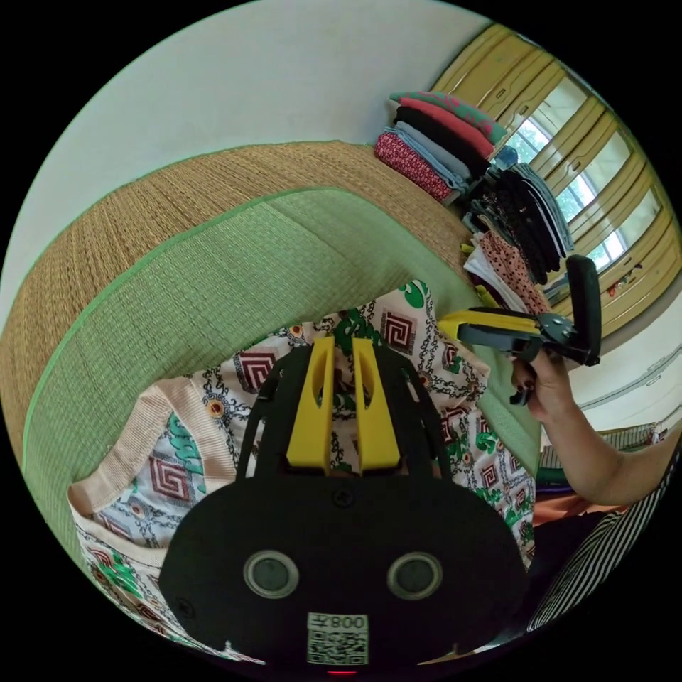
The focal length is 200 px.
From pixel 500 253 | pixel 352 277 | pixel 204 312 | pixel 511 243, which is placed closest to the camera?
pixel 204 312

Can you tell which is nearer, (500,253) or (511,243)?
(500,253)

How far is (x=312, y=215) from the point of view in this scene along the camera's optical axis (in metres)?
0.310

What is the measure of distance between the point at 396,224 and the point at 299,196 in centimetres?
22.9

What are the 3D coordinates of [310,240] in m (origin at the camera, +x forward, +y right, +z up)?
(0.285, -0.052, 0.169)

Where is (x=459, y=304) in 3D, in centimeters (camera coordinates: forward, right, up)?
(38.3, 24.8, 9.5)

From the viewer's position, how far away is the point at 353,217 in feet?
1.163

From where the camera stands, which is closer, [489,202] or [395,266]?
[395,266]

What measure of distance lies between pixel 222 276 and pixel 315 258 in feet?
0.440

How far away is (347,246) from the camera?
0.310 m

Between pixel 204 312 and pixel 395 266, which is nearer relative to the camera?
pixel 204 312

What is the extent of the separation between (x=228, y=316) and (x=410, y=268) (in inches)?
12.76

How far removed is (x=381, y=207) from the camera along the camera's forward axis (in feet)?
1.391

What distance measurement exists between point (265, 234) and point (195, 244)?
0.106 metres

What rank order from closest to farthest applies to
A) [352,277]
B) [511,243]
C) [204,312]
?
[204,312] → [352,277] → [511,243]

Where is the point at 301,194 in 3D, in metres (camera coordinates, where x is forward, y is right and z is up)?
(0.326, -0.085, 0.309)

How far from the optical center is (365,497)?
1.85 inches

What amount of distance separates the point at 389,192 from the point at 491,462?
0.720 m

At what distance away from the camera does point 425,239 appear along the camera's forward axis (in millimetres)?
443

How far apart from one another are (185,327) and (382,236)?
1.223ft

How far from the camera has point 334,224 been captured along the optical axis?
1.055 feet

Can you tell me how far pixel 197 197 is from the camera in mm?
239

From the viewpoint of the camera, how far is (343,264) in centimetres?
29.2
